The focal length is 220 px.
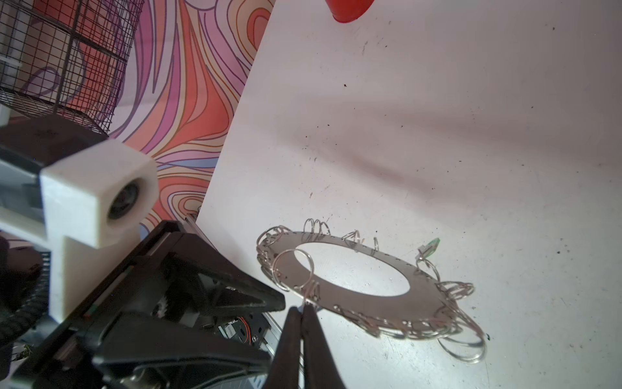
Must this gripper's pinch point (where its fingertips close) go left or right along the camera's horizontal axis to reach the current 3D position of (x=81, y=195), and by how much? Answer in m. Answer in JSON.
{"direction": "left", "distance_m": 0.074}

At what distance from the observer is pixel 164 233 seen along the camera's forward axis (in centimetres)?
16.0

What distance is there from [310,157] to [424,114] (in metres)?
0.199

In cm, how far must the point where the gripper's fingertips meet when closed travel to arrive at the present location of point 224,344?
4.6

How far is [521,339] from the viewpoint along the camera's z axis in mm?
231

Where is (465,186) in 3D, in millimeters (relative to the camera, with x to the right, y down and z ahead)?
(213, -9, 276)

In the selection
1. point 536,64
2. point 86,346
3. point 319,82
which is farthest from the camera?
point 319,82

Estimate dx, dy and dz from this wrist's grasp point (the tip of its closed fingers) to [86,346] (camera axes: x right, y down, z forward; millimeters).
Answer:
(-100, 18, 9)

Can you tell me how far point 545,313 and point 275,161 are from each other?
0.435 metres

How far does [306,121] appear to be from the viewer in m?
0.440

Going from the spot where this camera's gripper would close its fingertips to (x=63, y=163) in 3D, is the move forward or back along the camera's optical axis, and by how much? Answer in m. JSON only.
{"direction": "back", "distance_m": 0.019}

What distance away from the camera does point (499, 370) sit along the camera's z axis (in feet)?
0.777

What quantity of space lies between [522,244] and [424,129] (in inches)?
6.70

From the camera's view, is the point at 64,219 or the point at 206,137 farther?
the point at 206,137

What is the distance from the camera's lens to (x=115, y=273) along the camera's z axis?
129 millimetres

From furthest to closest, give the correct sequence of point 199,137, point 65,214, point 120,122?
point 199,137 > point 120,122 > point 65,214

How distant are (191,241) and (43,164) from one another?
9.1cm

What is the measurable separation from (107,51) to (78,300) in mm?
487

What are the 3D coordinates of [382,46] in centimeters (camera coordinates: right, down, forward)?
(14.3, -23.3, 36.7)

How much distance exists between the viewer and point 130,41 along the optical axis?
431 millimetres

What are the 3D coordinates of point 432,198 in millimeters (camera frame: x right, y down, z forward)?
(183, 6, 295)

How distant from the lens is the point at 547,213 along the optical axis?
9.14 inches

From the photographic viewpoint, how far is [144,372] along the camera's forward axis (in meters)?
0.114

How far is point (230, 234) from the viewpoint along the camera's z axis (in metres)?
0.532

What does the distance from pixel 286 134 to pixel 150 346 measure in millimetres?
415

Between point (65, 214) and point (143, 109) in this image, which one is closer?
point (65, 214)

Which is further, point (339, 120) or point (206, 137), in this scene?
point (206, 137)
